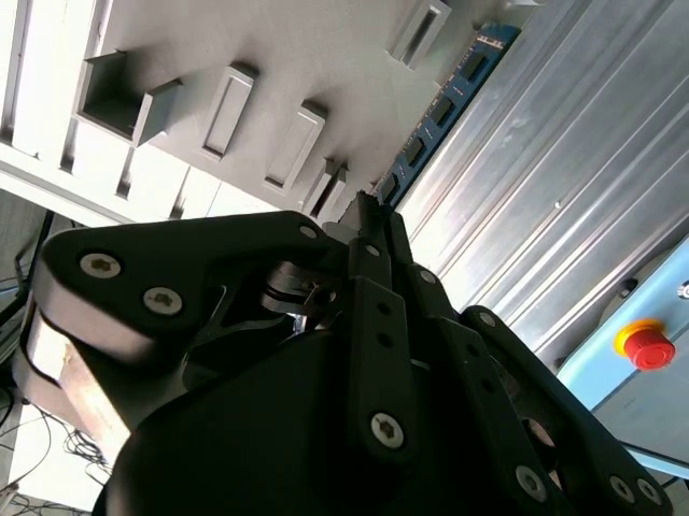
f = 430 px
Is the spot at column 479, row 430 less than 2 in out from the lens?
Nope.
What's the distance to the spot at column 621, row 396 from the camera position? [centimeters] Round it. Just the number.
35
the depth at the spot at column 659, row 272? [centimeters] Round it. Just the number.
29
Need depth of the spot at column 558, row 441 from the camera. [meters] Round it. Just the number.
0.09
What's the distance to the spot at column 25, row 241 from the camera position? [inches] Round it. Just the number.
51
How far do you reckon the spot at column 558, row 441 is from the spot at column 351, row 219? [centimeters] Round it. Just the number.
9
